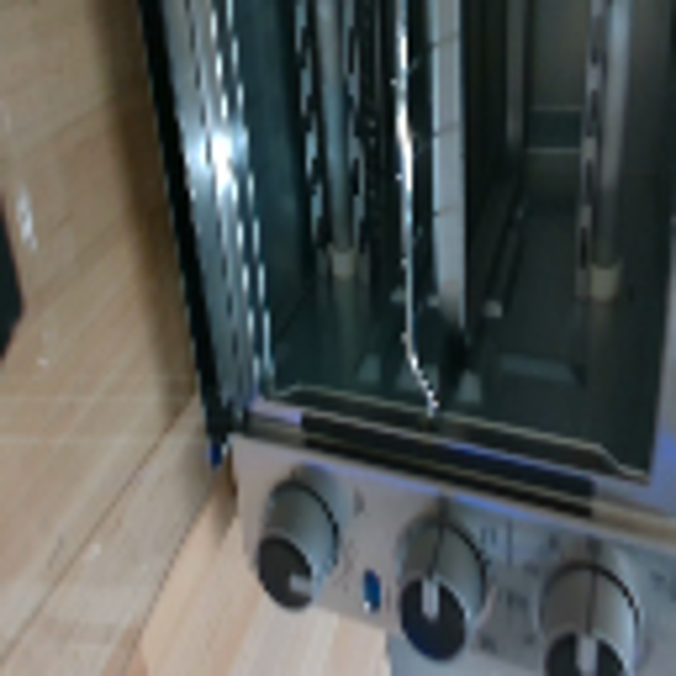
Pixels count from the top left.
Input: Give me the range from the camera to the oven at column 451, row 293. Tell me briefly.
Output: Looks like 0.275 m.
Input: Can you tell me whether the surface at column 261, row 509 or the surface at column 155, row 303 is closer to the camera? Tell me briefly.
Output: The nearer one is the surface at column 155, row 303.
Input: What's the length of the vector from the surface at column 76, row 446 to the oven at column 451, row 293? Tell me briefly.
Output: Straight line: 0.152 m.
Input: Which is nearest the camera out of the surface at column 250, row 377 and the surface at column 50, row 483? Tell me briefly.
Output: Looks like the surface at column 50, row 483.
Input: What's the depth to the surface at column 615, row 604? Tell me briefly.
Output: It's about 0.242 m away.
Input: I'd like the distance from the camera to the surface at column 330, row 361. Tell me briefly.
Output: The depth is 0.303 m.
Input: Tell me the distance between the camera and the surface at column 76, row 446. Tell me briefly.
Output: Approximately 0.219 m.
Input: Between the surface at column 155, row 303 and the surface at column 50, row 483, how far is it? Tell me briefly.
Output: I'd say 0.065 m.
